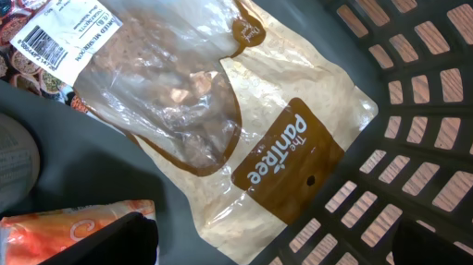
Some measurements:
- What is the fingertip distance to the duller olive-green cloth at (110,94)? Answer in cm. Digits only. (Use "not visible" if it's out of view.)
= not visible
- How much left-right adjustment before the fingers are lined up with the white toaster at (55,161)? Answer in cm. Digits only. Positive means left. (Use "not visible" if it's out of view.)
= not visible
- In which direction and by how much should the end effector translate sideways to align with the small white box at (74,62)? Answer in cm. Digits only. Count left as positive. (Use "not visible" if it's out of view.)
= not visible
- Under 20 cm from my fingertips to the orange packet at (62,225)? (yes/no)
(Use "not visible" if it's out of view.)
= Yes.
